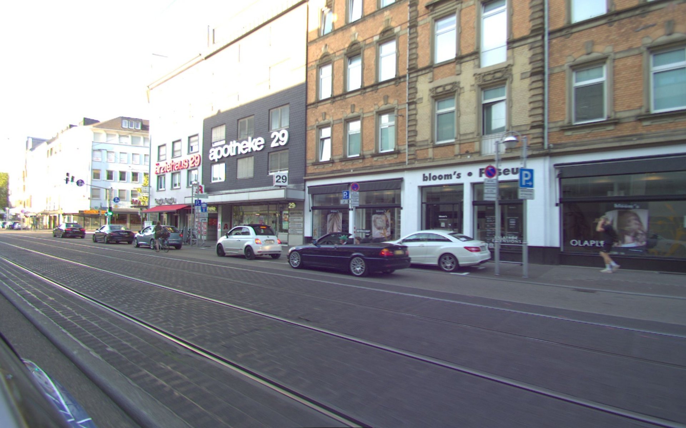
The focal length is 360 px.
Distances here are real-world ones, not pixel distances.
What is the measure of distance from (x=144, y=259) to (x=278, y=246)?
17.7 ft

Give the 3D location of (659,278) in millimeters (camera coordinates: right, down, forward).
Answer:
(9461, 1877, 10482)

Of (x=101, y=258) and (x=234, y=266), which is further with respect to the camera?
(x=101, y=258)

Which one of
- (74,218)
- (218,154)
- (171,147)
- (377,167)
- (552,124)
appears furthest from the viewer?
(74,218)

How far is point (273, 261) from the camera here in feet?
50.1

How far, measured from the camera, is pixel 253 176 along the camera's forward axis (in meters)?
26.5

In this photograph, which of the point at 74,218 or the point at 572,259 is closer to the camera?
the point at 572,259

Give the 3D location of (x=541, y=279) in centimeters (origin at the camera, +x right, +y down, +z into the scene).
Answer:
(600, 192, 1052)

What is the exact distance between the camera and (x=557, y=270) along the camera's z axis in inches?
474

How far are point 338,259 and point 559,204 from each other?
910 centimetres

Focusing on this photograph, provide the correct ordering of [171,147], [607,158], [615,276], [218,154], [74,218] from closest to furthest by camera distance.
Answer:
[615,276], [607,158], [218,154], [171,147], [74,218]

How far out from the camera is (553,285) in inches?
388

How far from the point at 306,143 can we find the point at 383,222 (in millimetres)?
7455

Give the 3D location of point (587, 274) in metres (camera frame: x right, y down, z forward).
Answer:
(7.85, 1.88, 11.18)

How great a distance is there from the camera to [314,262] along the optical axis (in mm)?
11569

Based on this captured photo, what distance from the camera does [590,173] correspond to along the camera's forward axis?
508 inches

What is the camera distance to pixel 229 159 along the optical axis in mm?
28634

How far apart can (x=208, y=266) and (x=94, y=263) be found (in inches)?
177

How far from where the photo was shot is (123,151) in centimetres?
5999

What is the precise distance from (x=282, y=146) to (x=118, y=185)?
4821cm

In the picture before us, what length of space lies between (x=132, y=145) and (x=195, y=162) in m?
36.7

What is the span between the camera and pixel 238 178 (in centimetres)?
2783

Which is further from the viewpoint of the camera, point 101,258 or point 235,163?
point 235,163
